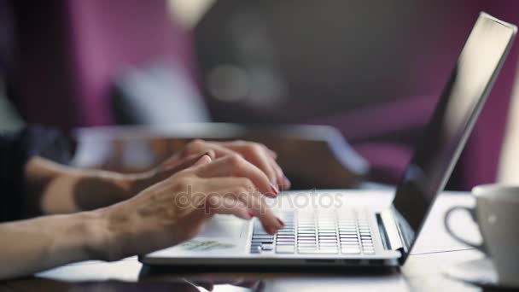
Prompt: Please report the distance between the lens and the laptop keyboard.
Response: It's roughly 811 millimeters from the lens.

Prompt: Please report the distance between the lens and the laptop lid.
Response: It's roughly 784 millimeters from the lens.

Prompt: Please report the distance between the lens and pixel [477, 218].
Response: It's roughly 712 millimeters from the lens.

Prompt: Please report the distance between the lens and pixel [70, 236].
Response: It's roughly 781 millimeters from the lens.

